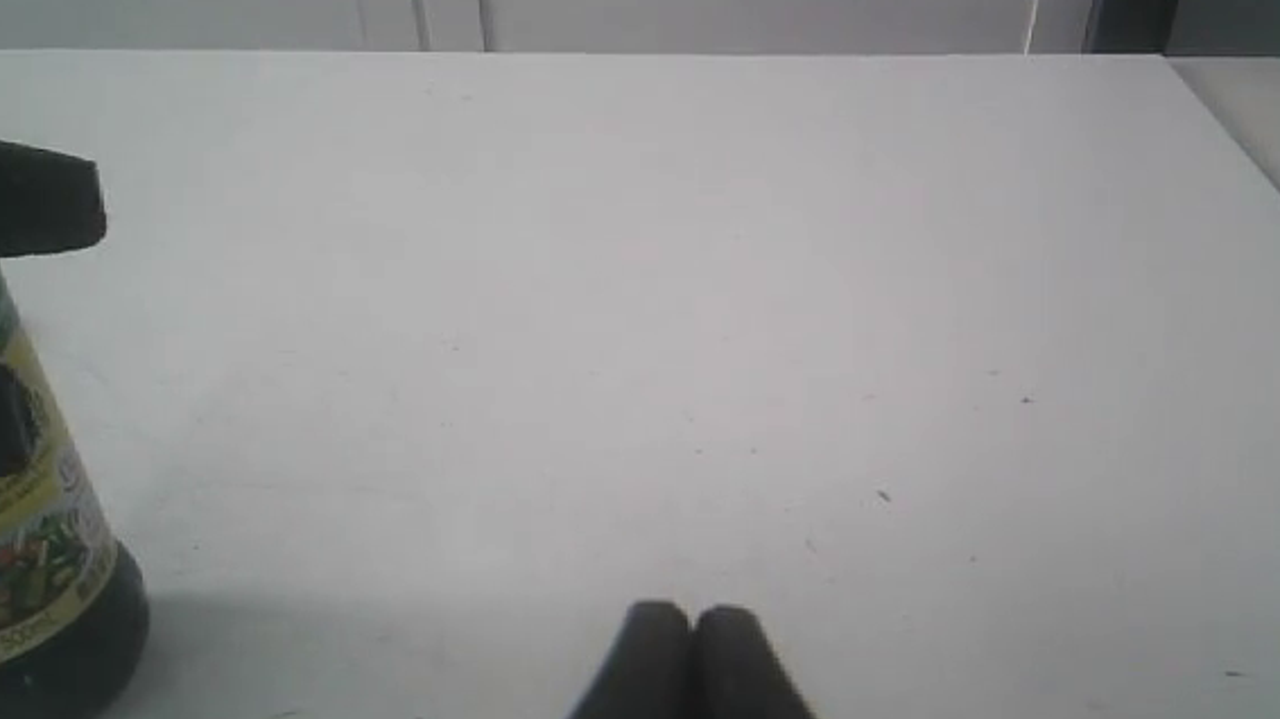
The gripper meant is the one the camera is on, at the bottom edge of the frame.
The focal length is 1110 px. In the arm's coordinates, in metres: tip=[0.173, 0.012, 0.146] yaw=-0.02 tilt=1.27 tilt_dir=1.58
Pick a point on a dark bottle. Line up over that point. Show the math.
Dark bottle: pixel (57, 598)
Going straight down, the gripper lands: below the image
Error right in the image ≈ -0.160 m
Error up in the image ≈ 0.112 m
Image right, in the arm's axes = (cos(yaw), sin(yaw)) = (cos(-0.02), sin(-0.02)) = (1.000, -0.020)
Image up, in the arm's axes = (-sin(yaw), cos(yaw)) = (0.020, 1.000)
Move = error right × image right + error up × image up = -0.160 × (1.000, -0.020) + 0.112 × (0.020, 1.000) = (-0.158, 0.115) m
New position = tip + move = (0.173, 0.012) + (-0.158, 0.115) = (0.015, 0.127) m
Distance to move = √((-0.158)² + 0.115²) = 0.195 m
Lined up already (within 0.02 m)? 0.195 ≥ 0.02, so no
